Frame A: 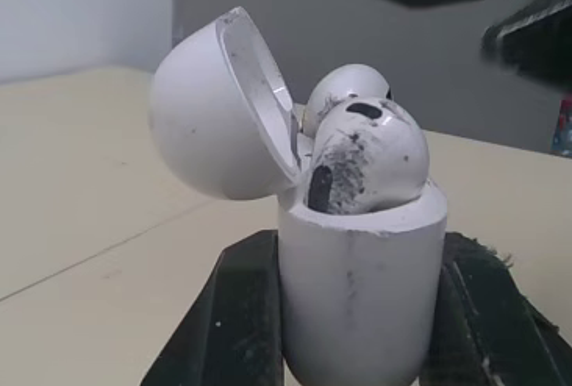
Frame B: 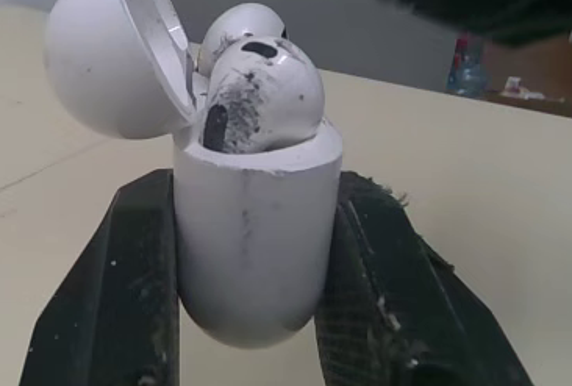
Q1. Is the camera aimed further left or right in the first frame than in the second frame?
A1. Left.

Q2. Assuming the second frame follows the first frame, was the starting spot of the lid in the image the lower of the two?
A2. Yes.

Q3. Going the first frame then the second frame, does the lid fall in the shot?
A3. No.

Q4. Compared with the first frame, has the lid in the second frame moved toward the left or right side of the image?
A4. Left.

